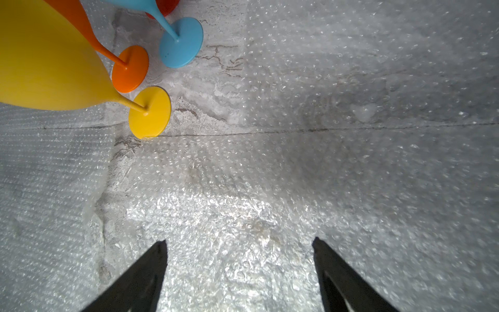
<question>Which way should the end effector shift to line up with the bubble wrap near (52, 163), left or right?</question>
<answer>left</answer>
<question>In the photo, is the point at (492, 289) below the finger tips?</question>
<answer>yes</answer>
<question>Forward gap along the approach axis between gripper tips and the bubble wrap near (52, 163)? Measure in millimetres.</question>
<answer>~195 millimeters</answer>
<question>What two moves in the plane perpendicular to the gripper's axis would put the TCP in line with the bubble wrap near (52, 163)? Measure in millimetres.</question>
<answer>328 millimeters to the left, then 60 millimeters down</answer>
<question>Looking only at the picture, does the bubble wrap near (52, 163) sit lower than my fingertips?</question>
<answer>no</answer>
